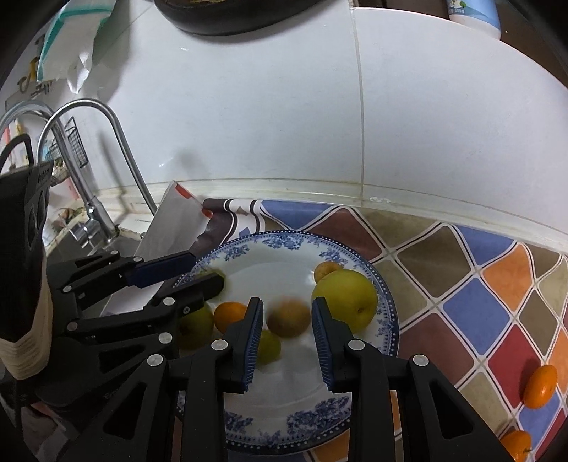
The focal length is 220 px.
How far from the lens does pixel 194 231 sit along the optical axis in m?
0.28

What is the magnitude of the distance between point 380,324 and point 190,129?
1.008 ft

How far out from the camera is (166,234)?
0.24m

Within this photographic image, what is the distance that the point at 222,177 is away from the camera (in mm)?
281

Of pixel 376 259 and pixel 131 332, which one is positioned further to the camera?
pixel 376 259

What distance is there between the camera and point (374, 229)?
8.37 inches

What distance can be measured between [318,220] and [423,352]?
16.5 centimetres

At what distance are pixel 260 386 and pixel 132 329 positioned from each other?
4.02 inches

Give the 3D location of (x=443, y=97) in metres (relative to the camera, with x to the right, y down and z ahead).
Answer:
(0.136, -0.128, 0.122)

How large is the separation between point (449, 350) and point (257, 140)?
0.929 ft

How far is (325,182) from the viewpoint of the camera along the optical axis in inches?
9.19

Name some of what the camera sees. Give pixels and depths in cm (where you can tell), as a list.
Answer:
- brown plum [288, 317]
- blue-rimmed plate [385, 299]: 16.8 cm

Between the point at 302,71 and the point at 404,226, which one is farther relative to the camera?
the point at 404,226

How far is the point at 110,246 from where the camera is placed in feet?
1.18

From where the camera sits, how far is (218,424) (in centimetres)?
4.0

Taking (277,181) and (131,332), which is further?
(277,181)

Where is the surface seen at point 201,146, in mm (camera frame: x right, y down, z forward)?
(-115, -130, 255)

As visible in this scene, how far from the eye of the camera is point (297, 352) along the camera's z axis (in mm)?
158
